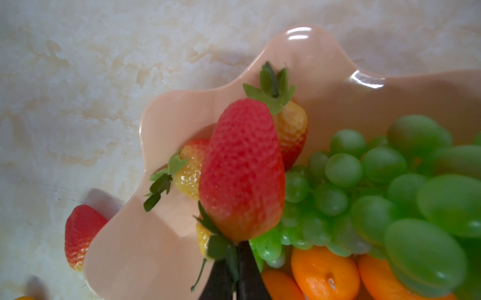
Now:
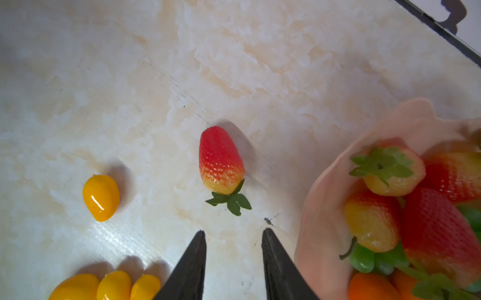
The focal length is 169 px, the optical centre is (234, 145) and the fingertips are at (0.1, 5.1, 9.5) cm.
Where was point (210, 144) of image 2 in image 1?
[69, 230]
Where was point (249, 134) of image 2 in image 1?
[117, 190]
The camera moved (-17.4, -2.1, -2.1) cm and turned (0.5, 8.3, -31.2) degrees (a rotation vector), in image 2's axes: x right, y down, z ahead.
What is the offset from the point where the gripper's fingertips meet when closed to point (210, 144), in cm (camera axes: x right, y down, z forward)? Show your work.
Same point in image 1: (69, 230)
Lens distortion: small
Without the rotation = (69, 230) rotated by (-0.5, -8.3, 31.2) degrees = (-14, 124)
Parallax in x = -14 − 210 = -224 px
Pixels from centre = -14 − 234 = -248 px
Depth = (focal length × move right − pixels from centre × move ahead) / parallax = (169 × (-17.4) − (-248) × (-2.1)) / (-224) = (-2940.6 − 520.8) / (-224) = -3461.4 / (-224) = 15.5 cm
Right of the camera = (x − centre x) × depth / focal length = (210 − 234) × 15.5 / 169 = -2.2 cm
Down from the camera = (y − centre y) × depth / focal length = (144 − 145) × 15.5 / 169 = -0.1 cm
From the fingertips = (right, down, depth) − fingertips = (-2.2, -0.1, 15.5) − (0.1, 5.1, 9.5) = (-2.3, -5.2, 6.0) cm
Would closing now pinch that exact spot? no
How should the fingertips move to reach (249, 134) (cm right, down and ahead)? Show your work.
Same point in image 1: (117, 190)
Lens distortion: small
Without the rotation = (117, 190) rotated by (-0.5, -8.3, 31.2) degrees = (69, 114)
Parallax in x = 69 − 249 = -180 px
Pixels from centre = 69 − 234 = -165 px
Depth = (focal length × move right − pixels from centre × move ahead) / parallax = (169 × (-17.4) − (-165) × (-2.1)) / (-180) = (-2940.6 − 346.5) / (-180) = -3287.1 / (-180) = 18.3 cm
Right of the camera = (x − centre x) × depth / focal length = (249 − 234) × 18.3 / 169 = 1.6 cm
Down from the camera = (y − centre y) × depth / focal length = (134 − 145) × 18.3 / 169 = -1.2 cm
From the fingertips = (right, down, depth) − fingertips = (1.6, -1.2, 18.3) − (0.1, 5.1, 9.5) = (1.5, -6.3, 8.8) cm
Would closing now pinch that exact spot? no
